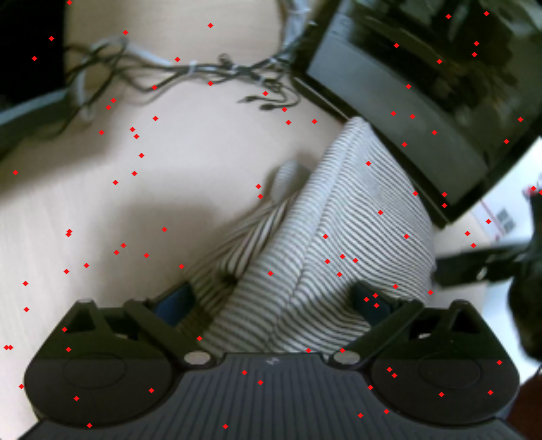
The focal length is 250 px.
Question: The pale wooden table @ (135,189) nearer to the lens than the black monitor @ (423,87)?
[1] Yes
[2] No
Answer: 1

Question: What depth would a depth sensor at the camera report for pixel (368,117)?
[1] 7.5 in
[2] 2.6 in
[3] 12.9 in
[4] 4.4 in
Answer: 3

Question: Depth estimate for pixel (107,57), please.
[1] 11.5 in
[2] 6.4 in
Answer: 2

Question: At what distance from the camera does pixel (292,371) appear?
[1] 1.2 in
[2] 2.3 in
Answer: 2

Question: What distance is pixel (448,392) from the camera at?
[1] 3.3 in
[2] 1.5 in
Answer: 2

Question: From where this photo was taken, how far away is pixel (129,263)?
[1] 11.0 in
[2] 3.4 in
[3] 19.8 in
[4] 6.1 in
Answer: 4

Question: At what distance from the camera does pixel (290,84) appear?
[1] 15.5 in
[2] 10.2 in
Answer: 1

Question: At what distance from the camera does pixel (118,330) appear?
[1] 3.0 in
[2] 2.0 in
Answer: 1

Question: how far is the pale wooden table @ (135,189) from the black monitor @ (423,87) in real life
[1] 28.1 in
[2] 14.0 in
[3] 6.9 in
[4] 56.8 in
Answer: 2

